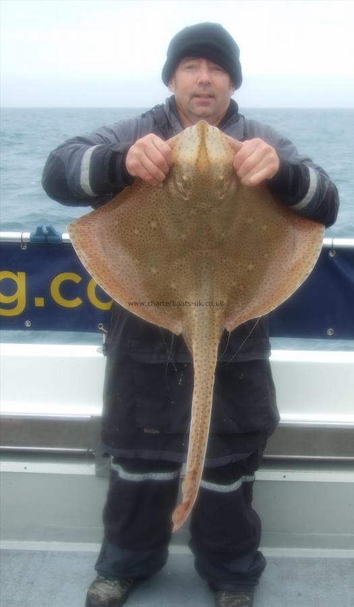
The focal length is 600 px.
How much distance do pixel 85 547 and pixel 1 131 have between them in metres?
30.1

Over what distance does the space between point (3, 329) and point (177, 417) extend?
1.28 m

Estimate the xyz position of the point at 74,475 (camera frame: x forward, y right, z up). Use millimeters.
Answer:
(3098, -526, -880)

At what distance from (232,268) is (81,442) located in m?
1.56

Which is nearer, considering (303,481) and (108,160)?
(108,160)

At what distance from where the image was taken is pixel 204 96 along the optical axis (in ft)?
7.80

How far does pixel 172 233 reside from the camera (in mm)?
2035

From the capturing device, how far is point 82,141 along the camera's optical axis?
2363 millimetres

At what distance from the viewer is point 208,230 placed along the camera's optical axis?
6.58 feet

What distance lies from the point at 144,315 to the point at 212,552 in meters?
1.28

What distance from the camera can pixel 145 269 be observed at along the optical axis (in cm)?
211

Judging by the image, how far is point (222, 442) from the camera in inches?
100

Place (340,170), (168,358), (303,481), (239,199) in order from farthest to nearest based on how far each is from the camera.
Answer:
(340,170) → (303,481) → (168,358) → (239,199)

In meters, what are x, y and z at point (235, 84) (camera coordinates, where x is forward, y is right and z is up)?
(2.56, 0.25, 0.93)

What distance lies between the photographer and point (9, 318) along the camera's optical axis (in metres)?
3.27

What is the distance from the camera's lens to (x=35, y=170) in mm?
15891

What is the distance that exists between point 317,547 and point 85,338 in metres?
4.11

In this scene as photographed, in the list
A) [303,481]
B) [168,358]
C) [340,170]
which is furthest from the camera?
[340,170]

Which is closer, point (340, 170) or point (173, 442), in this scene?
point (173, 442)

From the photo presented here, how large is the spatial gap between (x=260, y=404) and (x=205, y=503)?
55 cm

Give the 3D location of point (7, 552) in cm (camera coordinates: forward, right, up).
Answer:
(311, -87, -128)

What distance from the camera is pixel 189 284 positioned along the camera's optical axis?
6.86 feet
